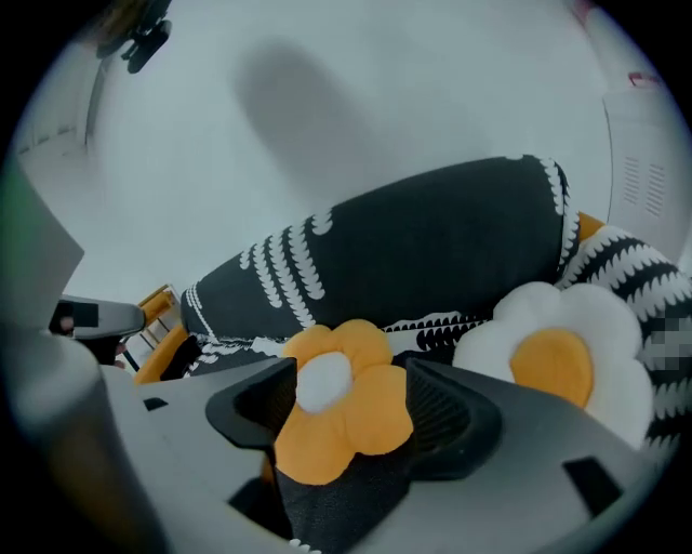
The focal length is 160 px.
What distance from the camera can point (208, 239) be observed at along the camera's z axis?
469 mm

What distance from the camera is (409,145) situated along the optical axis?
24.8 centimetres

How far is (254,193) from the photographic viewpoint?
13.93 inches

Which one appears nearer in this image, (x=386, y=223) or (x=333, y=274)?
(x=386, y=223)

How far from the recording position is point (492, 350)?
7.11 inches

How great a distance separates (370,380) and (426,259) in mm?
219

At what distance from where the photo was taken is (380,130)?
0.796ft

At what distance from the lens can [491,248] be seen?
0.762ft

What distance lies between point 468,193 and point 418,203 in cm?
8.9

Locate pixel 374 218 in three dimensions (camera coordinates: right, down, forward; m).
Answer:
(0.041, -0.109, 0.280)

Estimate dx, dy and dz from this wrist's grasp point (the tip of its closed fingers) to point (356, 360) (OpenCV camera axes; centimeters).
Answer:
(1.5, 8.7, 16.0)

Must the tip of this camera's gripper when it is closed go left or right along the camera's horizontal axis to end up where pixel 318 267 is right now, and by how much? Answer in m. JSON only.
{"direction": "left", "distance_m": 0.062}

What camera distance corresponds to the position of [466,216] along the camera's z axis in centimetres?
23.3

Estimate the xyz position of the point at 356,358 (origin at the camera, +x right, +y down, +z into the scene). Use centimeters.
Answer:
(0.8, 13.7, 26.8)

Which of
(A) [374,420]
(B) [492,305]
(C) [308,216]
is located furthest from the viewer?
(C) [308,216]

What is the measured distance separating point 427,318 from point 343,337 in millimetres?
178

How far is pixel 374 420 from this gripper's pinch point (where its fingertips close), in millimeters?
133

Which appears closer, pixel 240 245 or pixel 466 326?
pixel 466 326

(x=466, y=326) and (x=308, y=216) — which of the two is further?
(x=308, y=216)

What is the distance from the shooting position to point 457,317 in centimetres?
29.9

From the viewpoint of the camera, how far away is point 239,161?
0.310m

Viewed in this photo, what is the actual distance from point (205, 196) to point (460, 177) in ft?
2.157

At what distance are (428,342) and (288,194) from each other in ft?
1.458

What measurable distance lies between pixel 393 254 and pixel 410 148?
207mm

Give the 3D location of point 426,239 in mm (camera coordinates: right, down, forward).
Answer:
(129, -68, 265)

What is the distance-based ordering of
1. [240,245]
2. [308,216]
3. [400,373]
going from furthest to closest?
[240,245]
[308,216]
[400,373]

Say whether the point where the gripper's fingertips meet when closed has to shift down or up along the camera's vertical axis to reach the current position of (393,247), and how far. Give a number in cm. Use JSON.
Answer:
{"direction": "up", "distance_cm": 11.0}
